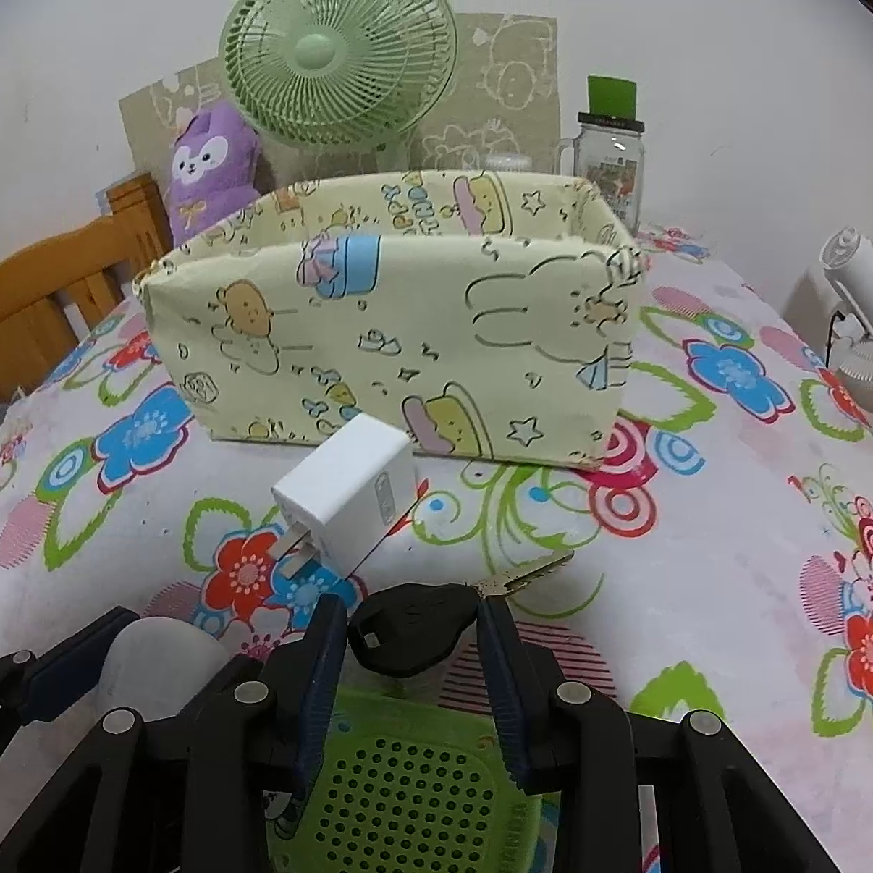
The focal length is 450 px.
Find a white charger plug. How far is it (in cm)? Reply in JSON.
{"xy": [352, 488], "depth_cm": 14.2}
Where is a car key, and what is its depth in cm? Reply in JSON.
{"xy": [405, 628], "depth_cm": 12.1}
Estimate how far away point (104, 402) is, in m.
0.27
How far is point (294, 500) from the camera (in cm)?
13.9
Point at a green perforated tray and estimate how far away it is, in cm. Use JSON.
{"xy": [416, 834], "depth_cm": 9.6}
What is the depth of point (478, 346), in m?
0.14
